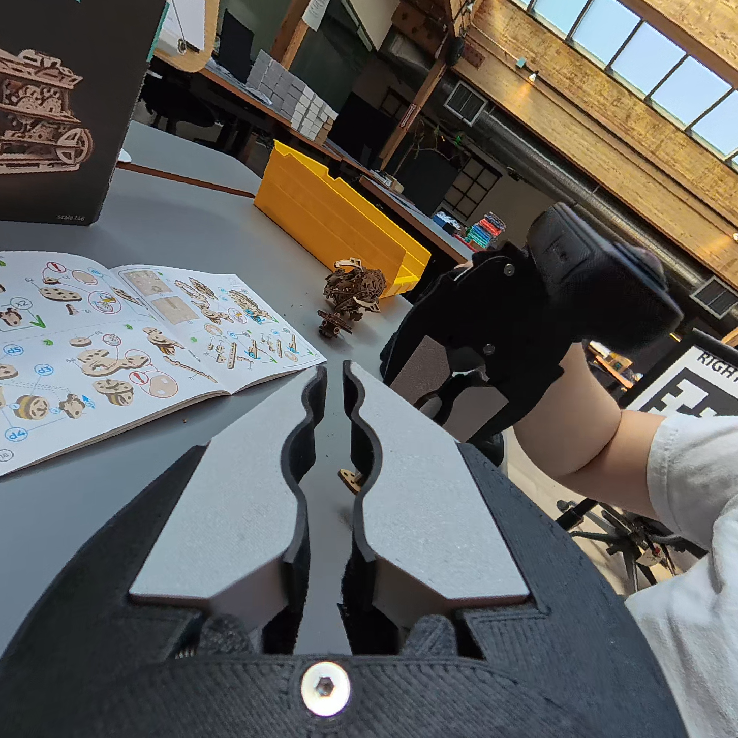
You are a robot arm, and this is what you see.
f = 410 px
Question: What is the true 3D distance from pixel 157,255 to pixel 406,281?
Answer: I'd say 0.456 m.

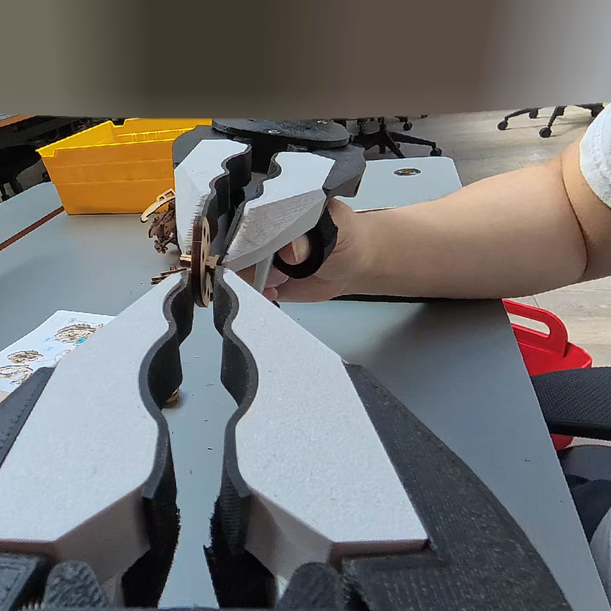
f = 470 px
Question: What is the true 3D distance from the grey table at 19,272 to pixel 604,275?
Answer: I'd say 0.568 m.

